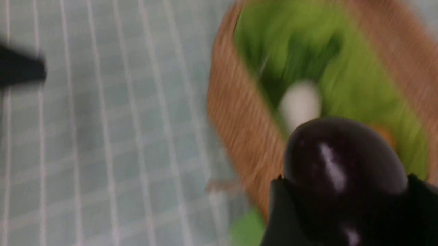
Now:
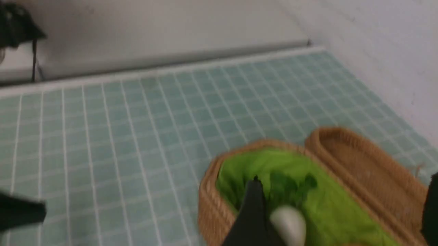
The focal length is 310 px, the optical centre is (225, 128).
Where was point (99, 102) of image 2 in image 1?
out of view
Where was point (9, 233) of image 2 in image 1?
[9, 97]
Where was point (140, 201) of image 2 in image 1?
[147, 73]
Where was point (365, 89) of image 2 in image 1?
out of view
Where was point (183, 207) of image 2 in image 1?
[192, 83]
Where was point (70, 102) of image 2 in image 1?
out of view
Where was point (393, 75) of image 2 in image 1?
out of view
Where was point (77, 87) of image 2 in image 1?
out of view
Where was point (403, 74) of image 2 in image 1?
out of view
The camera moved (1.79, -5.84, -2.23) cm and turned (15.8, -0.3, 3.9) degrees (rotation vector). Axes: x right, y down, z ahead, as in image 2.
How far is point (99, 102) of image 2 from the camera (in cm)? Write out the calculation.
Match in image 1: out of view, so can't triangulate
Estimated depth: about 63.2 cm
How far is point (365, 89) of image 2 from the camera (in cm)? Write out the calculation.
Match in image 1: out of view, so can't triangulate
Estimated depth: about 69.6 cm
